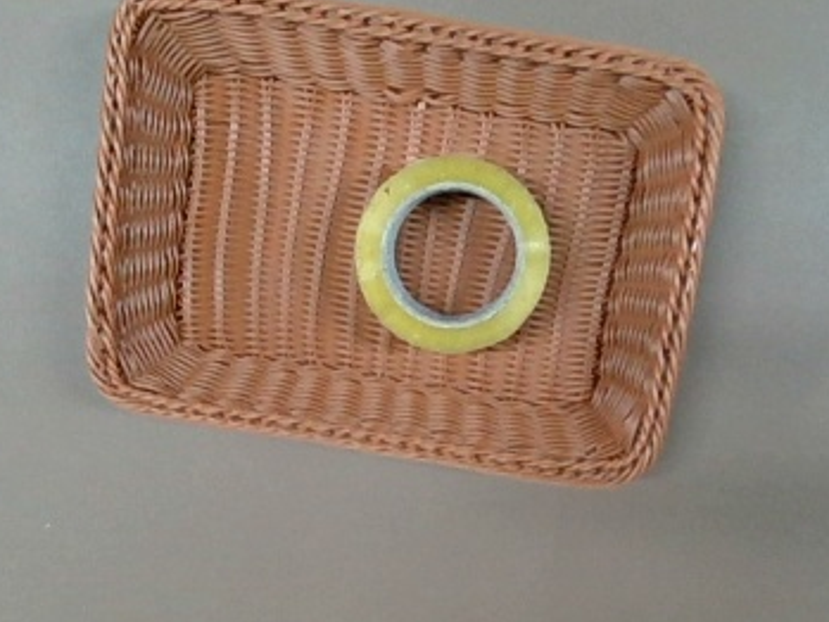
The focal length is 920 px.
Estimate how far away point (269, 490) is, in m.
0.617
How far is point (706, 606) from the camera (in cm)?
62.2
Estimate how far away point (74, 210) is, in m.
0.585
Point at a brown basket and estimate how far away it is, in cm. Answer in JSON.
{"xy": [148, 202], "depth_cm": 55.2}
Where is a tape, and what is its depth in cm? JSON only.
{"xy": [457, 257], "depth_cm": 58.0}
